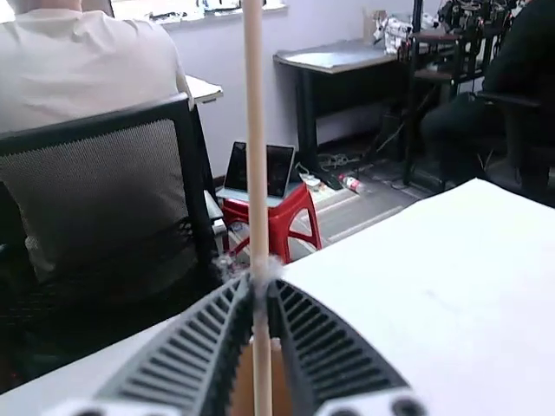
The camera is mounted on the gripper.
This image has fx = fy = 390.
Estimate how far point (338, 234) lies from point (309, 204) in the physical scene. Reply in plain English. Straight line: 1.4 ft.
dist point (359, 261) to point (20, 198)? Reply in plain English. I'd say 1.7 ft.
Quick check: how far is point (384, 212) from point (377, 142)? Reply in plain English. It comes to 2.1 ft.
